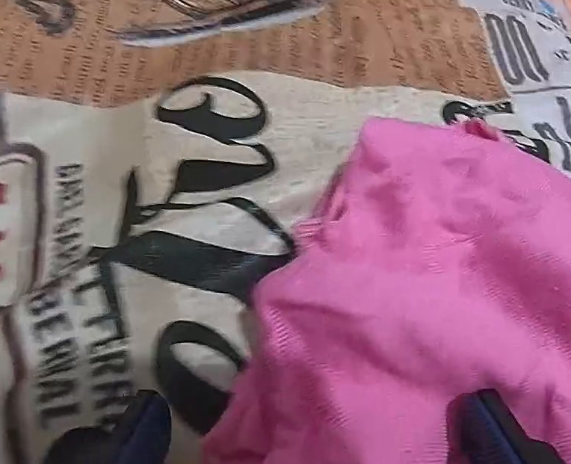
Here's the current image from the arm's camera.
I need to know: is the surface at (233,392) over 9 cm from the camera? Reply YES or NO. YES
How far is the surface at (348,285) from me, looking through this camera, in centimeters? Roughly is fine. Roughly 11 cm from the viewpoint.
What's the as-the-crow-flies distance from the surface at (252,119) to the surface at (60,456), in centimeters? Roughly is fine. Straight line: 15 cm.
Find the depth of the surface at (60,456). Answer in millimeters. 108 mm or so.
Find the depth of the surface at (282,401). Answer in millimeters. The camera is 106 mm from the surface at (282,401).
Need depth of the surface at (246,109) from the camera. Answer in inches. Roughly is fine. Somewhere near 8 in.
